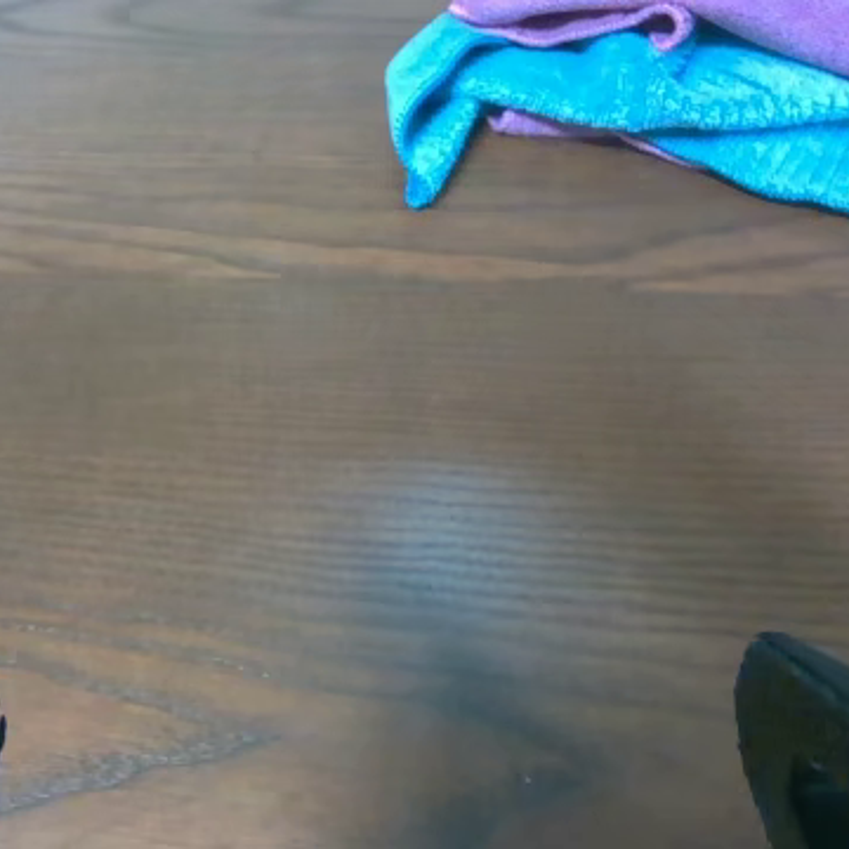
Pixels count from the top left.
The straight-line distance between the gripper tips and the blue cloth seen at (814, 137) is 33.7 centimetres.
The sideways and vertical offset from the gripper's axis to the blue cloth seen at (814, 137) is 19.5 centimetres right and 4.7 centimetres up.
